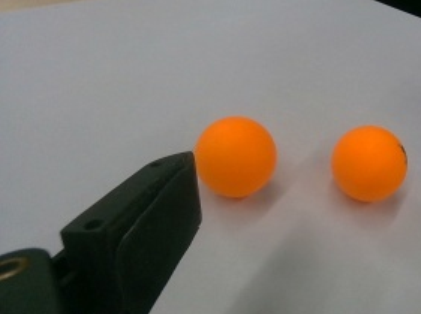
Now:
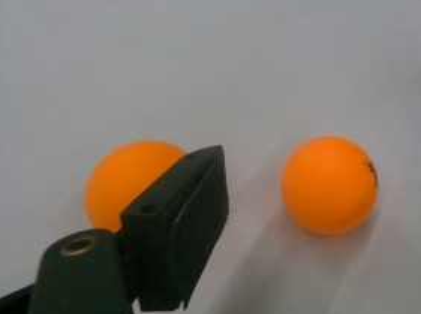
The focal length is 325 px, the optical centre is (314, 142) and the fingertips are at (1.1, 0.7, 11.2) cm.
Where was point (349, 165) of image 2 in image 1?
[386, 147]
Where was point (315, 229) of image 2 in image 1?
[357, 197]
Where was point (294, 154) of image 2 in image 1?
[343, 137]
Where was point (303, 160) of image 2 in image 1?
[351, 141]
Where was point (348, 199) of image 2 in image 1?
[384, 173]
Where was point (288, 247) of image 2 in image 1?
[333, 212]
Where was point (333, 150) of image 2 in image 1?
[373, 135]
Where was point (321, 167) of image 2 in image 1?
[365, 145]
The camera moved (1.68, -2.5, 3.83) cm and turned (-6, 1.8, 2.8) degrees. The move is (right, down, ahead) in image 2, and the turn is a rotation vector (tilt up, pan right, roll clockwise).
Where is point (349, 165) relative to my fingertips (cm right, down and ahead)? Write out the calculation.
In image 1: (386, 147)
Lens distortion: small
Without the rotation = (386, 147) rotated by (6, -1.8, -2.8) degrees = (375, 110)
Disparity in y = 110 - 165 = -55 px
Pixels from centre = 110 - 142 = -32 px
Depth = (focal length × move down - pixels from centre × move ahead) / disparity = (325 × (-2.5) - (-32) × 3.83) / (-55) = (-812.5 - (-122.56)) / (-55) = -689.94 / (-55) = 12.5 cm
Right of the camera = (x - centre x) × depth / focal length = (349 - 314) × 12.5 / 325 = 1.3 cm
Down from the camera = (y - centre y) × depth / focal length = (165 - 142) × 12.5 / 325 = 0.9 cm
From the fingertips = (right, down, depth) - fingertips = (1.3, 0.9, 12.5) - (1.1, 0.7, 11.2) = (0.2, 0.2, 1.3) cm
If I closed now, would that point be between the fingertips? maybe
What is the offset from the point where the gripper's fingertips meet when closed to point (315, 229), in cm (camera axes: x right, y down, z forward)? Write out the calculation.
In image 1: (357, 197)
Lens distortion: small
Without the rotation = (357, 197) rotated by (6, -1.8, -2.8) degrees = (348, 160)
Disparity in y = 160 - 229 = -69 px
Pixels from centre = 160 - 142 = 18 px
Depth = (focal length × move down - pixels from centre × move ahead) / disparity = (325 × (-2.5) - 18 × 3.83) / (-69) = (-812.5 - 68.94) / (-69) = -881.44 / (-69) = 12.8 cm
Right of the camera = (x - centre x) × depth / focal length = (315 - 314) × 12.8 / 325 = 0.0 cm
Down from the camera = (y - centre y) × depth / focal length = (229 - 142) × 12.8 / 325 = 3.4 cm
From the fingertips = (right, down, depth) - fingertips = (0.0, 3.4, 12.8) - (1.1, 0.7, 11.2) = (-1.1, 2.7, 1.6) cm
If I closed now, would that point be between the fingertips? no
